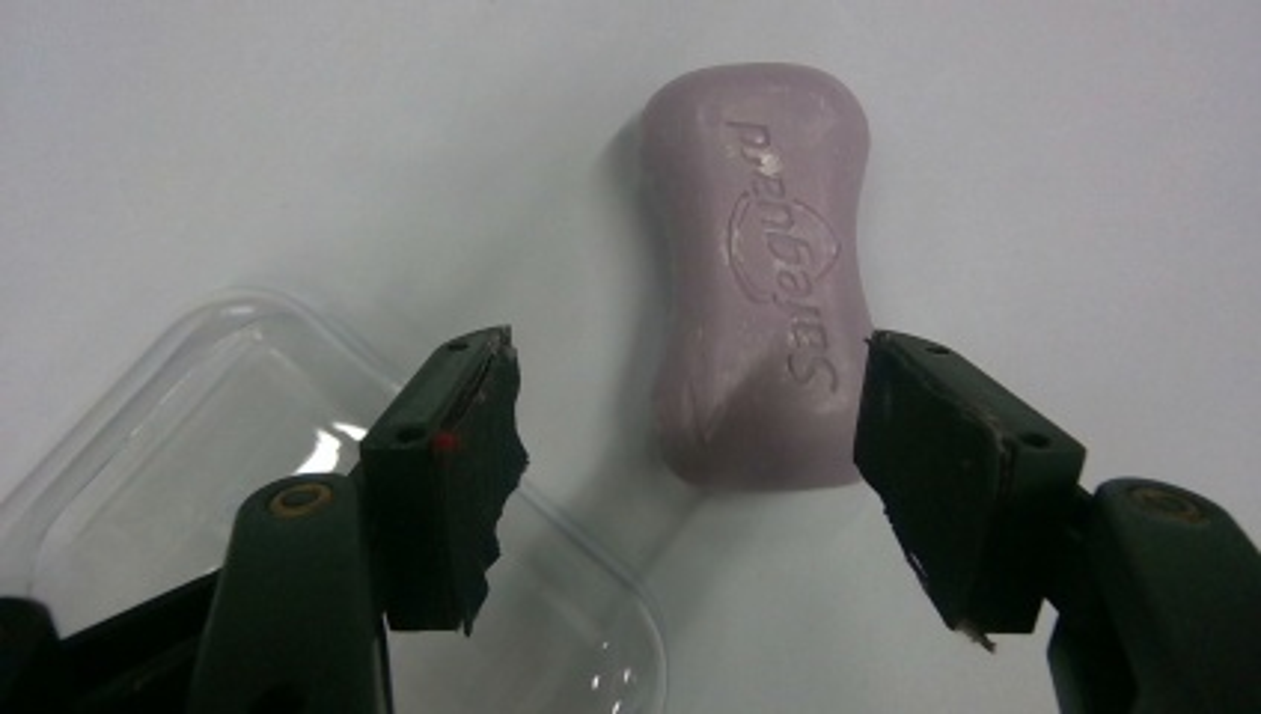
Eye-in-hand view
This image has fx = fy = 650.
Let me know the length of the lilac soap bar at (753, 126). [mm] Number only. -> 89
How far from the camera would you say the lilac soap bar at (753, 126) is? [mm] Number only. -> 134
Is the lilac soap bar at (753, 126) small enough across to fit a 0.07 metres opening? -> yes
